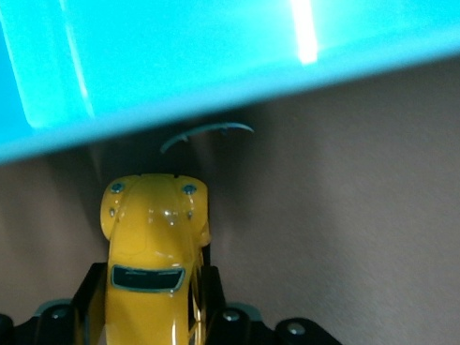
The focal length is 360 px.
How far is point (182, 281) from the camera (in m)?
0.136
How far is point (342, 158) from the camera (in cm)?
15.5
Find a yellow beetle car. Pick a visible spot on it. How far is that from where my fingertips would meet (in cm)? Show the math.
Where the fingertips would meet: pixel (154, 298), depth: about 16.4 cm
Yellow beetle car: pixel (154, 214), depth: about 14.4 cm
Ahead = object depth - fingertip depth = 14.4 - 16.4 = -2.0 cm
Right of the fingertips: about 0.1 cm
Down from the fingertips: about -4.1 cm
Total distance = sqrt(ahead^2 + right^2 + down^2) = sqrt((-2.0)^2 + 0.1^2 + (-4.1)^2) = 4.6 cm
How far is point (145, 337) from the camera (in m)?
0.135
